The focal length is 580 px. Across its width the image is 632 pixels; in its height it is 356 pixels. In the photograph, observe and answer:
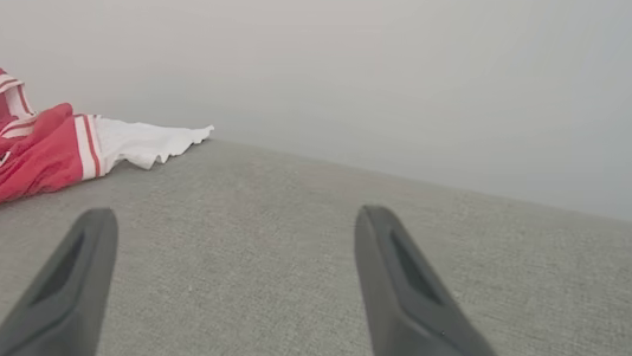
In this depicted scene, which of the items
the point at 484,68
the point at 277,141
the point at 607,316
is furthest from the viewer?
the point at 277,141

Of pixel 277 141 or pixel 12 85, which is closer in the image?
pixel 12 85

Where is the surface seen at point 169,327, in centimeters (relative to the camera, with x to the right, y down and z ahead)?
(-7.7, 7.9, 30.8)

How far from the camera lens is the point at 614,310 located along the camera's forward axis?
33.0 centimetres

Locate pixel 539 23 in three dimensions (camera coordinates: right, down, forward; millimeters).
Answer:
(185, -131, 515)

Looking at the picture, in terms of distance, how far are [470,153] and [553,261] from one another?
24.0 centimetres

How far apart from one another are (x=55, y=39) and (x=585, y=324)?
67.1 centimetres

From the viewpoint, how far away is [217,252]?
0.362 m

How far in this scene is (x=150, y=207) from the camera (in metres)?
0.407

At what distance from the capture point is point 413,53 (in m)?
0.565

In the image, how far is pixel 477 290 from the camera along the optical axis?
339 mm

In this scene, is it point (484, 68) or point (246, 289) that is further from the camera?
point (484, 68)

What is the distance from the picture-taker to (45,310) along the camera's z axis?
0.080 metres

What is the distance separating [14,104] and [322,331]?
37.4cm

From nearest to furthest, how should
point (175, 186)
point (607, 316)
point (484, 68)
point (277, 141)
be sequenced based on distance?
point (607, 316), point (175, 186), point (484, 68), point (277, 141)

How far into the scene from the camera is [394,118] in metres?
0.603

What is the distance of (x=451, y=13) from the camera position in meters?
0.534

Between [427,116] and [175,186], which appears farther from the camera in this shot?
[427,116]

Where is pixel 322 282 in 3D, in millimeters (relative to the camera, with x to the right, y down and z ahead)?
(3, 58, 341)

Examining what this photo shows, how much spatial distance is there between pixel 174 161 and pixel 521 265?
0.262 metres

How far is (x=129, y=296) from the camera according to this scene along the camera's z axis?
0.326m

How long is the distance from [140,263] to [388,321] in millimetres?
289

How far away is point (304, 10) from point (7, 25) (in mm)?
446
